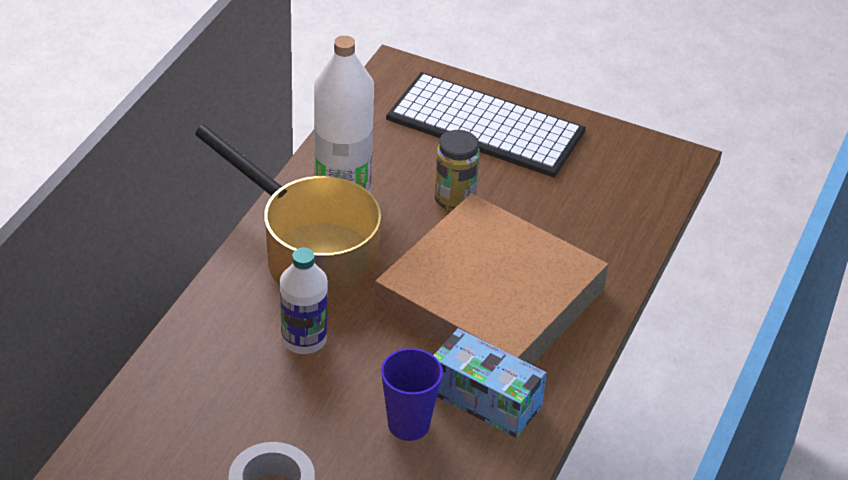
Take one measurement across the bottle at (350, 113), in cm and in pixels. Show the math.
Physical span ≈ 8.5 cm
Edge pixels: (314, 113), (372, 113)
Apparent span = 372 - 314 = 58 px
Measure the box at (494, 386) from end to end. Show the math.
Physical span ≈ 15.8 cm
Edge pixels: (437, 358), (539, 409)
Apparent span = √((539 - 437)² + (409 - 358)²) = 114 px
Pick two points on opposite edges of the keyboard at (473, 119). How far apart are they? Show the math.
Physical span ≈ 30.1 cm
Edge pixels: (401, 96), (571, 152)
Apparent span = √((571 - 401)² + (152 - 96)²) = 179 px
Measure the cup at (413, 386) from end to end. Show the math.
Physical span ≈ 12.4 cm
Edge pixels: (408, 348), (420, 437)
Apparent span = √((420 - 408)² + (437 - 348)²) = 90 px
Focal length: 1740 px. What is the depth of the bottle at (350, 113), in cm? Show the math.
Distance from the camera = focal length · physical span / apparent span = 1740 · 8.5 / 58 = 255.0 cm
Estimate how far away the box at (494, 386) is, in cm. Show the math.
Distance from the camera = focal length · physical span / apparent span = 1740 · 15.8 / 114 = 241.2 cm
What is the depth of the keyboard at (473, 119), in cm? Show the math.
Distance from the camera = focal length · physical span / apparent span = 1740 · 30.1 / 179 = 292.6 cm
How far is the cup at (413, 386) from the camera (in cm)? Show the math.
Distance from the camera = focal length · physical span / apparent span = 1740 · 12.4 / 90 = 239.7 cm
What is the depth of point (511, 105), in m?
2.87
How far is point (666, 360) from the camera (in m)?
3.34
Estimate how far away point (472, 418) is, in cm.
240.2
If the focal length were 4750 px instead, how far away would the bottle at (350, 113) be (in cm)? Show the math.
Distance from the camera = focal length · physical span / apparent span = 4750 · 8.5 / 58 = 696.1 cm
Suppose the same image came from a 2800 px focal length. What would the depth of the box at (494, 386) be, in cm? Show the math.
Distance from the camera = focal length · physical span / apparent span = 2800 · 15.8 / 114 = 388.1 cm
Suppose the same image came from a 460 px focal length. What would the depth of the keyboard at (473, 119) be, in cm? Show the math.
Distance from the camera = focal length · physical span / apparent span = 460 · 30.1 / 179 = 77.4 cm
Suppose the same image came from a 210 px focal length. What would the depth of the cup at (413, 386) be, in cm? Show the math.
Distance from the camera = focal length · physical span / apparent span = 210 · 12.4 / 90 = 28.9 cm
